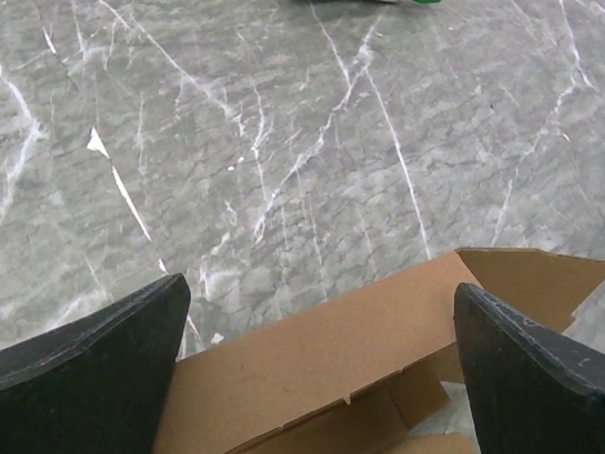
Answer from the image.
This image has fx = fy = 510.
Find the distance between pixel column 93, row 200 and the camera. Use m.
It's 0.322 m away.

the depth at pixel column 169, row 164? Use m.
Approximately 0.344 m.

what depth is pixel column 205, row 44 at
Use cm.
41.6 cm or so.

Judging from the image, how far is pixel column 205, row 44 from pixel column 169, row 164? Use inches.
My estimate is 5.0 in.

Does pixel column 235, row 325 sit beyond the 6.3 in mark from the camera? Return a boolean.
true

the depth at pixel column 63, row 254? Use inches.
11.8 in or so.

